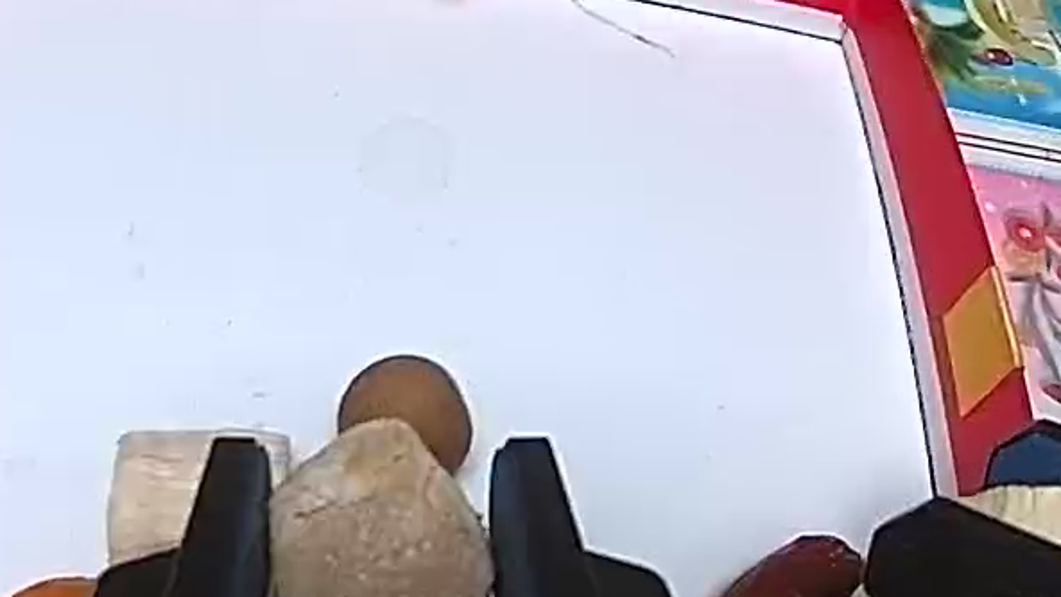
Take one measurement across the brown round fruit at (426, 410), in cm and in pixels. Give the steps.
True span ≈ 2.0 cm
Opposite edges: (350, 383), (471, 427)
Span in the image = √((471 − 350)² + (427 − 383)²) = 129 px
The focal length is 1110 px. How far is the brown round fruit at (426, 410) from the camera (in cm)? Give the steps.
Distance = focal length × true span / span in the image = 1110 × 2.0 / 129 = 17.2 cm
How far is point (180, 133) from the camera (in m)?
0.238
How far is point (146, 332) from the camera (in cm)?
20.1
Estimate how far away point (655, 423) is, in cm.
19.3
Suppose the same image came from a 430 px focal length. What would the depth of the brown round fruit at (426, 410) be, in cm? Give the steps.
Distance = focal length × true span / span in the image = 430 × 2.0 / 129 = 6.7 cm
